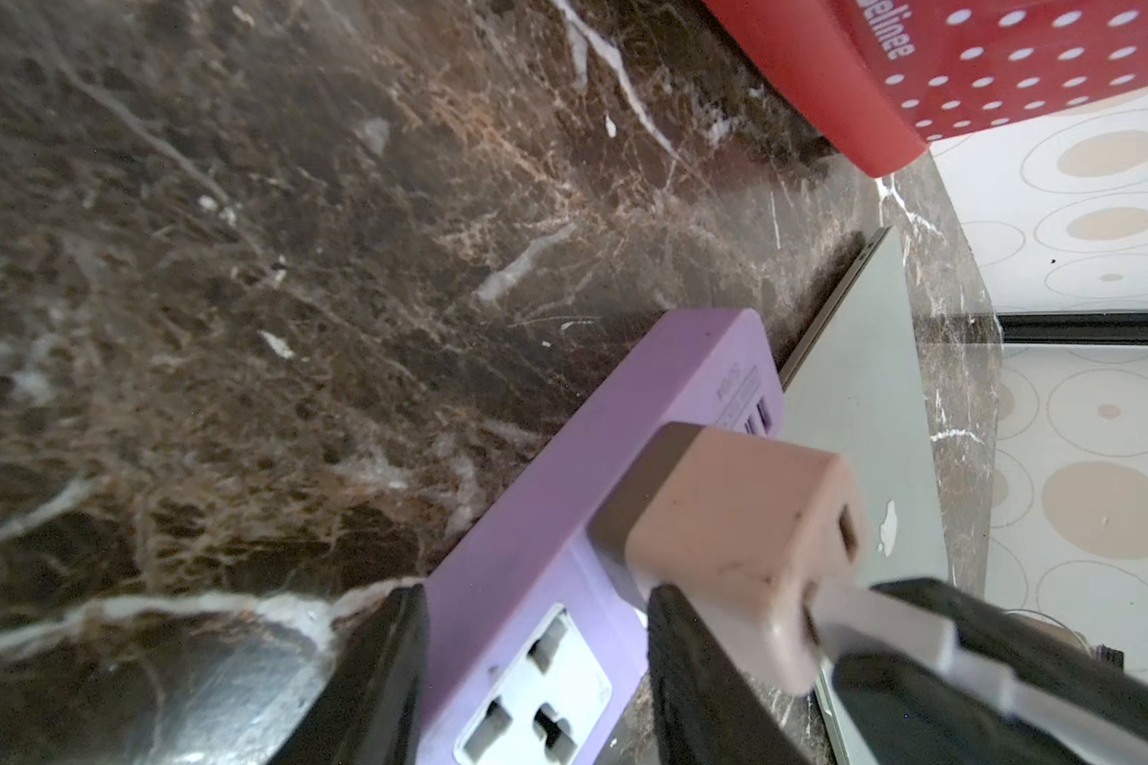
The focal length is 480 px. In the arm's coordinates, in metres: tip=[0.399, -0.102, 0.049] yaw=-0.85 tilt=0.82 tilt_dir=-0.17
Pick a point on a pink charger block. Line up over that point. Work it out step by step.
Pink charger block: pixel (744, 529)
Where the gripper would land: (482, 579)
Offset right in the picture ≈ 0.031 m
Offset up in the picture ≈ 0.015 m
Picture right, in the arm's axes = (cos(yaw), sin(yaw)) = (cos(-0.85), sin(-0.85)) = (0.660, -0.751)
Picture up, in the arm's axes = (-sin(yaw), cos(yaw)) = (0.751, 0.660)
Move = offset right * picture right + offset up * picture up = 0.031 * (0.660, -0.751) + 0.015 * (0.751, 0.660) = (0.032, -0.013) m
Target = tip + move = (0.399, -0.102) + (0.032, -0.013) = (0.431, -0.115) m
Distance to move = sqrt(0.032^2 + (-0.013)^2) = 0.035 m
Lined up before the move (within 0.02 m)? 0.035 >= 0.02, so no
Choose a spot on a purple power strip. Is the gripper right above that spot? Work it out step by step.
Purple power strip: pixel (521, 581)
Where the gripper would land: (482, 579)
Offset right in the picture ≈ 0.006 m
Offset up in the picture ≈ 0.000 m
Picture right, in the arm's axes = (cos(yaw), sin(yaw)) = (cos(-0.85), sin(-0.85)) = (0.660, -0.751)
Picture up, in the arm's axes = (-sin(yaw), cos(yaw)) = (0.751, 0.660)
Move = offset right * picture right + offset up * picture up = 0.006 * (0.660, -0.751) + 0.000 * (0.751, 0.660) = (0.004, -0.005) m
Target = tip + move = (0.399, -0.102) + (0.004, -0.005) = (0.403, -0.107) m
Distance to move = sqrt(0.004^2 + (-0.005)^2) = 0.006 m
Lined up (within 0.02 m)? 0.006 < 0.02, so yes
